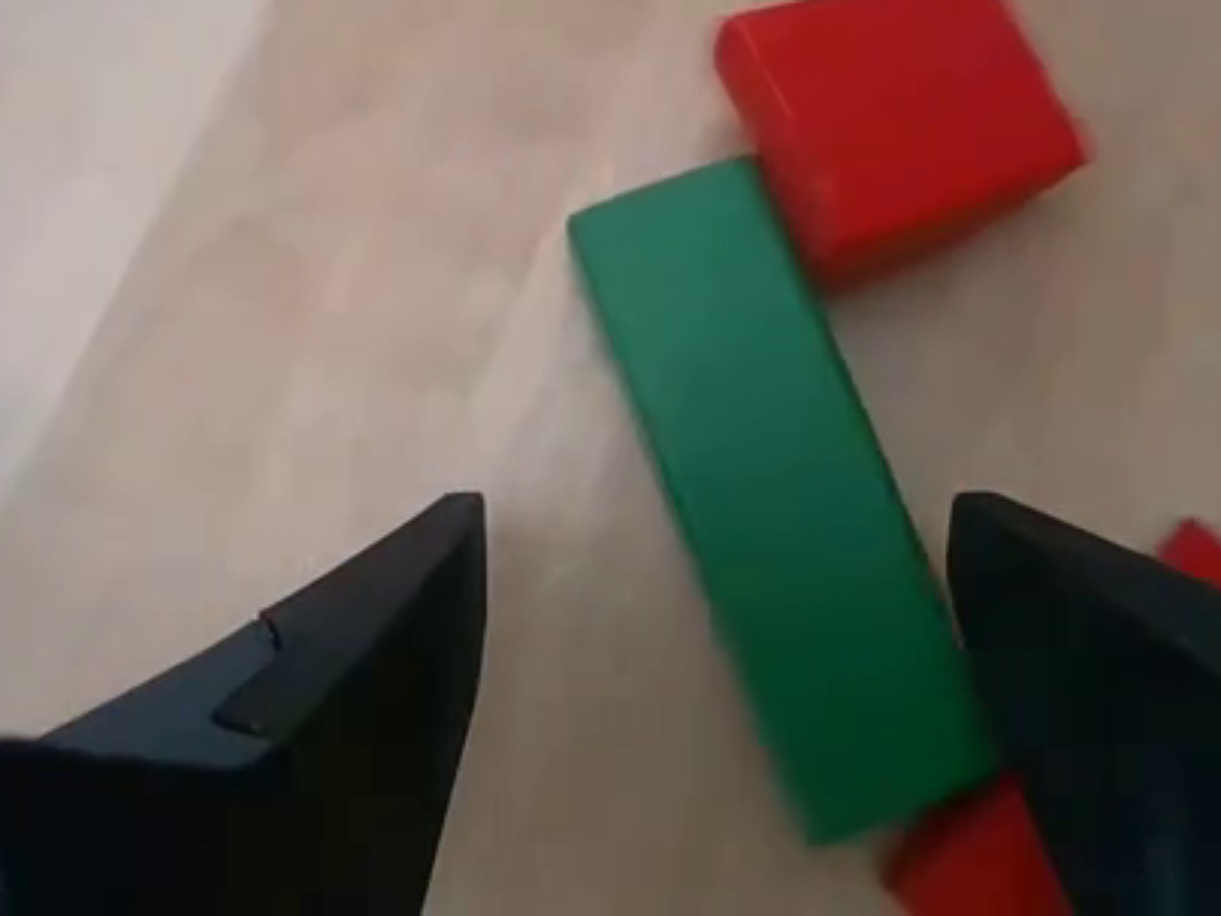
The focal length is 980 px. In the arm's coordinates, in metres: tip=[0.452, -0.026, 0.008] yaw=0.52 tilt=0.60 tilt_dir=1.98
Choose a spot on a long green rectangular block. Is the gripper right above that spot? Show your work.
Long green rectangular block: at (781, 485)
Spot straight below the gripper: (711, 551)
Offset right in the image: about 0.006 m
Offset up in the image: about 0.007 m
Image right, in the arm's axes = (cos(yaw), sin(yaw)) = (cos(0.52), sin(0.52)) = (0.868, 0.497)
Image up, in the arm's axes = (-sin(yaw), cos(yaw)) = (-0.497, 0.868)
Move = offset right * image right + offset up * image up = 0.006 * (0.868, 0.497) + 0.007 * (-0.497, 0.868) = (0.002, 0.009) m
Target = tip + move = (0.452, -0.026) + (0.002, 0.009) = (0.454, -0.017) m
Distance to move = sqrt(0.002^2 + 0.009^2) = 0.009 m
Lined up (within 0.02 m)? 0.009 < 0.02, so yes
